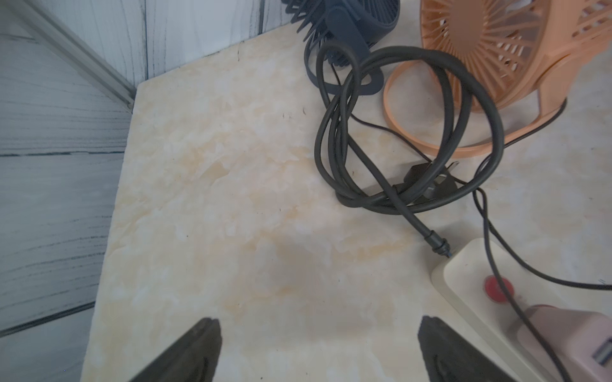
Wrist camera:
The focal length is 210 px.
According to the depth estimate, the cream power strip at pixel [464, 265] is 15 centimeters from the camera.
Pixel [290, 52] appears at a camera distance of 31 centimeters.
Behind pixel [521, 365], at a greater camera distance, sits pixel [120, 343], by 8 centimeters.
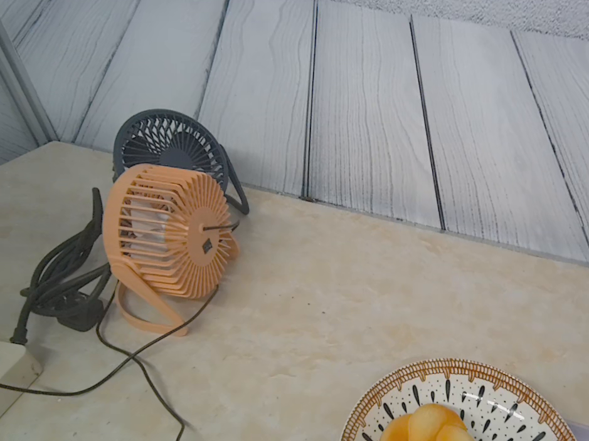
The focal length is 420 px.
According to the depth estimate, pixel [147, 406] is 41 centimeters from the camera.
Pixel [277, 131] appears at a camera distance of 70 centimeters.
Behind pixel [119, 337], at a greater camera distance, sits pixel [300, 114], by 18 centimeters.
